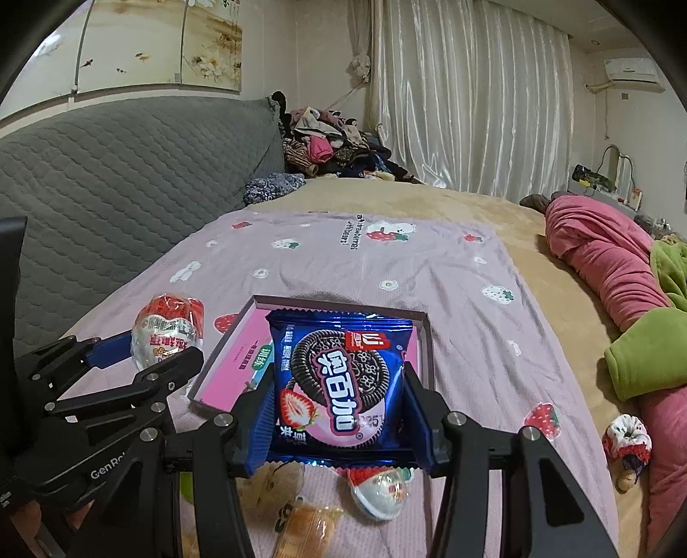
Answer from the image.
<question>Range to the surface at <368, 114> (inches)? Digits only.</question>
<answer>81.2</answer>
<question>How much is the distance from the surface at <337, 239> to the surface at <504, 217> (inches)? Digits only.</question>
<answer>32.1</answer>
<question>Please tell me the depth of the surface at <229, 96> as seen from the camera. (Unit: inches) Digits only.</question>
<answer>45.9</answer>
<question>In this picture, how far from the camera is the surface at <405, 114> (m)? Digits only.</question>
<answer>1.874</answer>
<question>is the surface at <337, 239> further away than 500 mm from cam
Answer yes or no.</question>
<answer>yes</answer>
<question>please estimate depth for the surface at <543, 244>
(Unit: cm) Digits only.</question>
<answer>74.2</answer>
